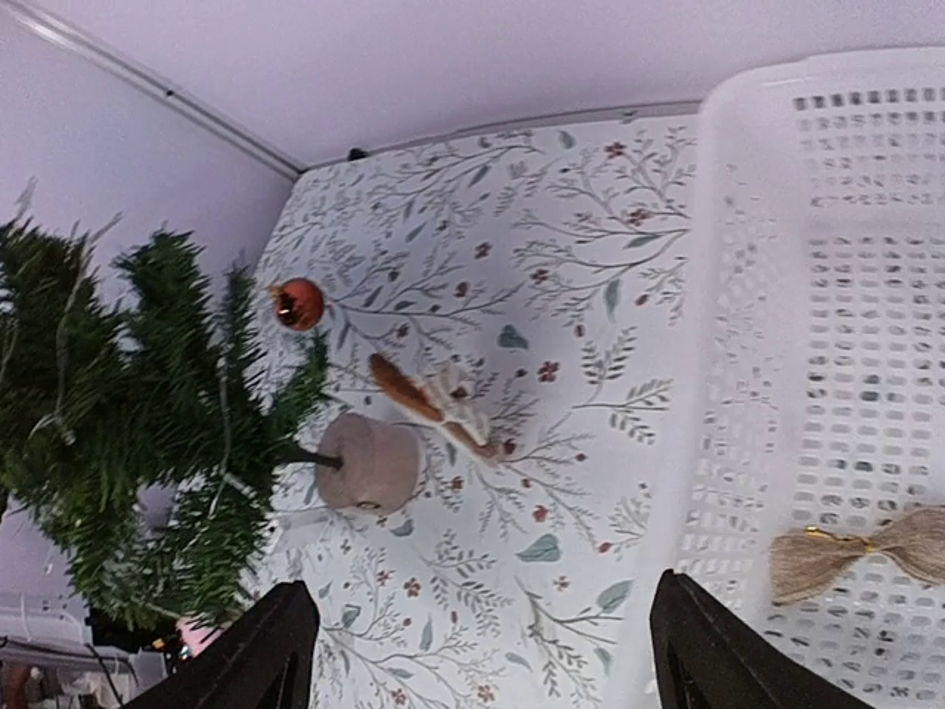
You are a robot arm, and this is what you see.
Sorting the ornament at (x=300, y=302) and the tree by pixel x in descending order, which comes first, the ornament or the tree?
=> the ornament
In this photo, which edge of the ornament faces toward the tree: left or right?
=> left
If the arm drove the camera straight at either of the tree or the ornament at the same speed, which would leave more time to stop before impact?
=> the ornament
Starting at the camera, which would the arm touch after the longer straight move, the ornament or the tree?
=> the ornament
